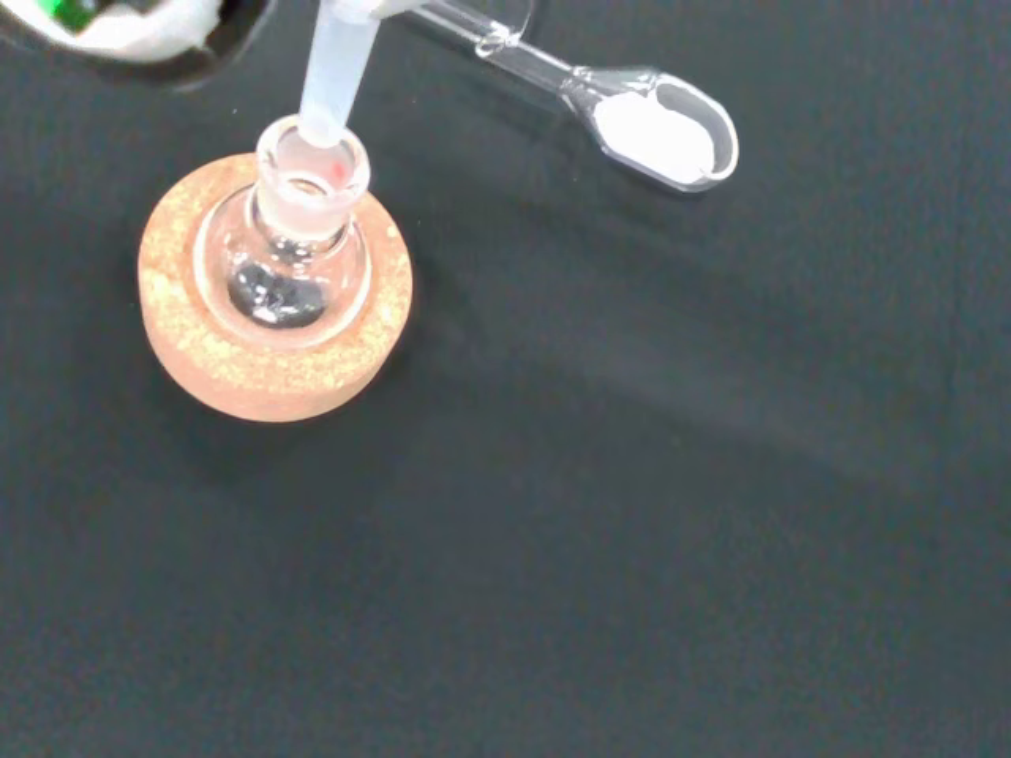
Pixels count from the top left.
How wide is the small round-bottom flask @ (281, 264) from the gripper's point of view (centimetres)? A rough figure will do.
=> 5
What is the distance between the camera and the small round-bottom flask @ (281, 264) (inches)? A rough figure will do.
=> 10
